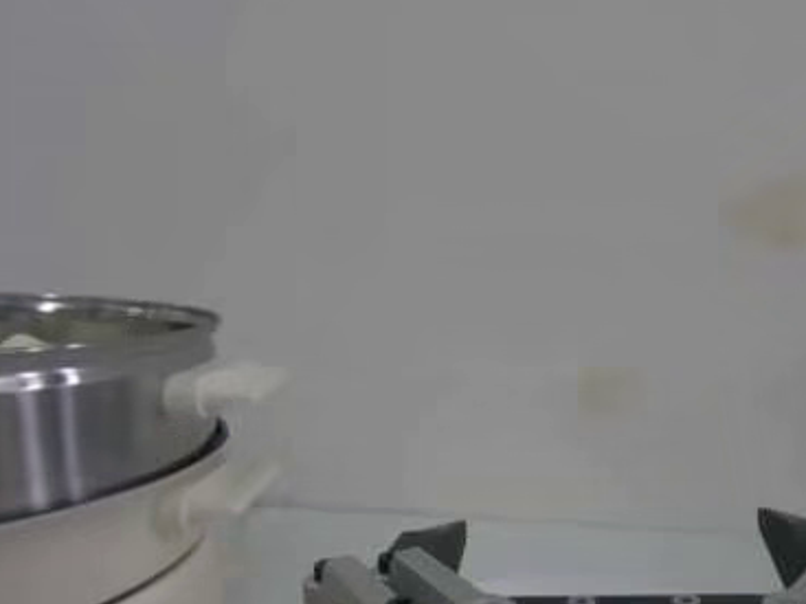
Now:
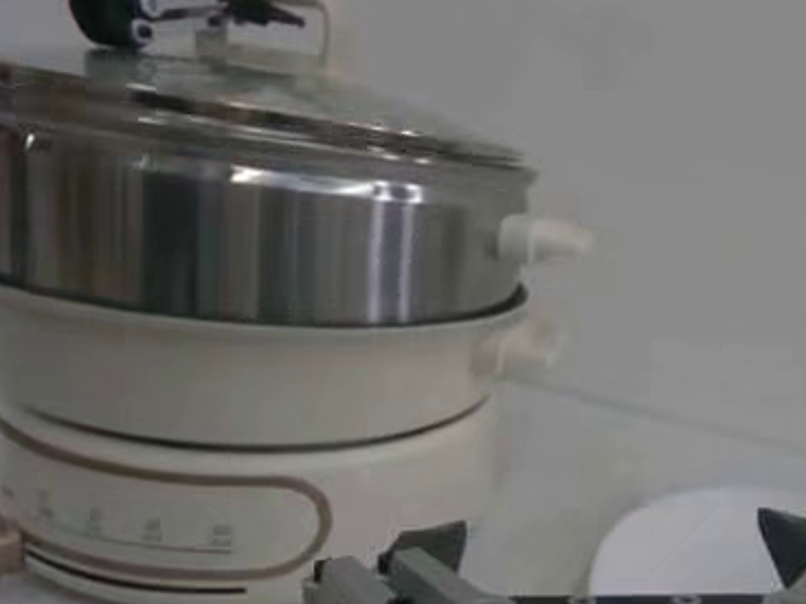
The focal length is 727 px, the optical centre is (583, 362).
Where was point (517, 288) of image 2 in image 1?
[214, 431]
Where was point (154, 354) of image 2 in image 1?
out of view
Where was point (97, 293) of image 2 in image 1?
out of view
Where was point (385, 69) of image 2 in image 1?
[108, 213]
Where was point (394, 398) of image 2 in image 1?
[69, 580]
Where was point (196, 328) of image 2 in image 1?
out of view
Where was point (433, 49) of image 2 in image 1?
[158, 191]
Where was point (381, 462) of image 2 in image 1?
out of view
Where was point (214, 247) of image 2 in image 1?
out of view
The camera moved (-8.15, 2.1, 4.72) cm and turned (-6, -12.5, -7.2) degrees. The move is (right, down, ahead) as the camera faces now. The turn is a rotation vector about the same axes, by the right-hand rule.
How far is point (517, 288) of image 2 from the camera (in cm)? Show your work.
Match in image 1: (214, 431)
Lens distortion: small
With the camera's turn undone = (214, 431) rotated by (6, 12.5, 7.2) degrees = (396, 319)
Shift in x = 396 - 517 = -121 px
Pixels from centre = 396 - 583 = -187 px
Depth = (focal length * move right - pixels from centre * move ahead) / shift = (727 * (-8.15) - (-187) * 4.72) / (-121) = (-5925.05 - (-882.64)) / (-121) = -5042.41 / (-121) = 41.7 cm
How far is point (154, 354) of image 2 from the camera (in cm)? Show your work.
Match in image 1: out of view, so can't triangulate
Depth by eye: about 29.1 cm
